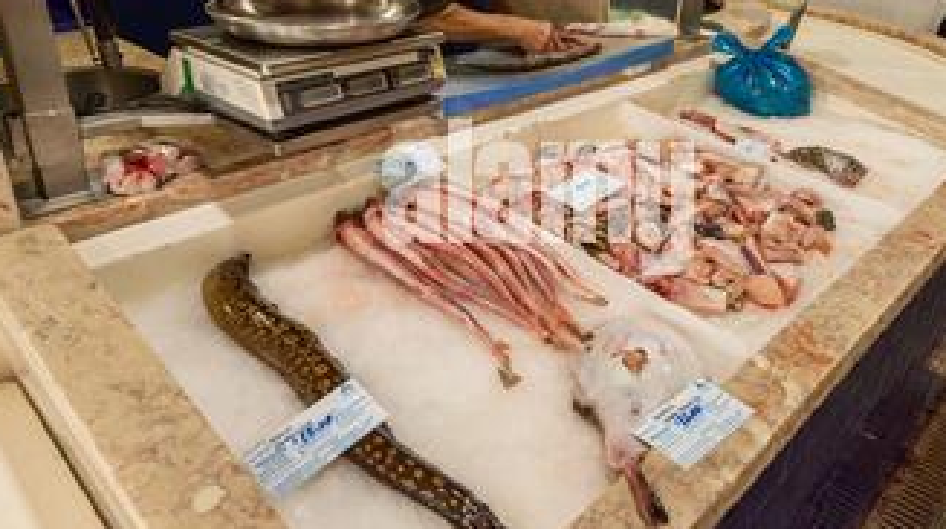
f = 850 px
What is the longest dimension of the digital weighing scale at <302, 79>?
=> 38 centimeters
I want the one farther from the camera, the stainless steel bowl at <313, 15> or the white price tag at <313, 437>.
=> the stainless steel bowl
